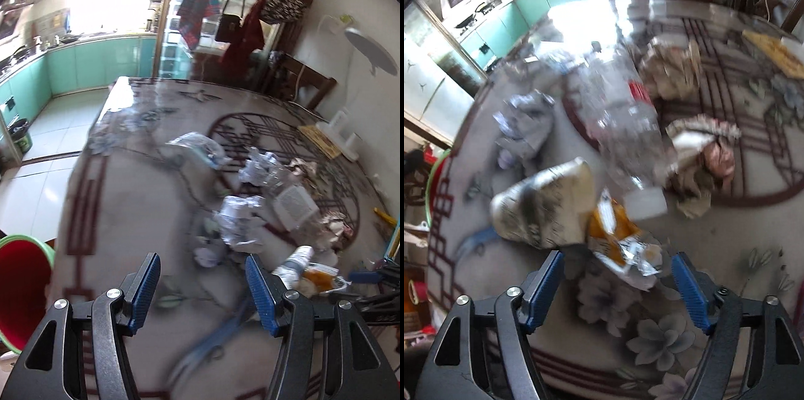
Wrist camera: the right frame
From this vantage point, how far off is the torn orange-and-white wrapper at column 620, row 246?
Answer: The range from the camera to the torn orange-and-white wrapper at column 620, row 246 is 0.124 m.
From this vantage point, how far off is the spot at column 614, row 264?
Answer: The range from the camera to the spot at column 614, row 264 is 0.127 m.
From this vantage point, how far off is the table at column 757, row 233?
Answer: The range from the camera to the table at column 757, row 233 is 0.134 m.
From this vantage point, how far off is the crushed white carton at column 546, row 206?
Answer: The range from the camera to the crushed white carton at column 546, row 206 is 0.142 m.
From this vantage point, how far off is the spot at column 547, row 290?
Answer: The range from the camera to the spot at column 547, row 290 is 0.084 m.
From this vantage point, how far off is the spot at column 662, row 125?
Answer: The range from the camera to the spot at column 662, row 125 is 0.182 m.
